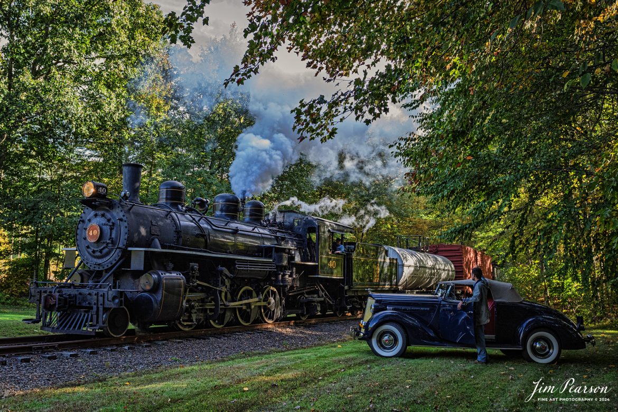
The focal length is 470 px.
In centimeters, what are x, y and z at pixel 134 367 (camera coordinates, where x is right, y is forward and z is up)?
(-280, 755, -261)

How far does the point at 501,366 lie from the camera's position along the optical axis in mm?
7137

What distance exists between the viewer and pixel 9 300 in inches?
890

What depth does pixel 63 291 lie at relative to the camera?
9945 mm

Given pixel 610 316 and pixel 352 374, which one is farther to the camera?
pixel 610 316

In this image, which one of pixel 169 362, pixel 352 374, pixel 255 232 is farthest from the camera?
pixel 255 232

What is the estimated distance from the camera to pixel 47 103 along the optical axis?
1697cm

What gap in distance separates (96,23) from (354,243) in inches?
535

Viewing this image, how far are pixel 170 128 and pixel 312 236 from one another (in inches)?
584

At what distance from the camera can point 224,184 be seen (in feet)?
83.9

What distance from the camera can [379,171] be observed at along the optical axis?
31.8 meters

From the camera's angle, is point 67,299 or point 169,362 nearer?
point 169,362

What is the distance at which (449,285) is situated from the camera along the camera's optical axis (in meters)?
8.30

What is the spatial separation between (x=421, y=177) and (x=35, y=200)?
53.0 feet

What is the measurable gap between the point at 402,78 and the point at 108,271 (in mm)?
8024

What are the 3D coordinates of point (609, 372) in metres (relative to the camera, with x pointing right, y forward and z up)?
(4.23, 6.61, -2.34)

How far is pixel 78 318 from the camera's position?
988 centimetres

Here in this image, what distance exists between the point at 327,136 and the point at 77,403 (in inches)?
162

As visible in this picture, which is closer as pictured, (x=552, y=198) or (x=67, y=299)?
(x=67, y=299)

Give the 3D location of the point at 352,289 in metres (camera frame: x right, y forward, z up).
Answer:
(1.61, 17.61, -3.15)

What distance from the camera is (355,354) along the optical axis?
8.36 metres

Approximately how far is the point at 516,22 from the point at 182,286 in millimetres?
9086

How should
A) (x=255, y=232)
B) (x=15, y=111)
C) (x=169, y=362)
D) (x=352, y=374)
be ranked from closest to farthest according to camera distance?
(x=352, y=374)
(x=169, y=362)
(x=255, y=232)
(x=15, y=111)
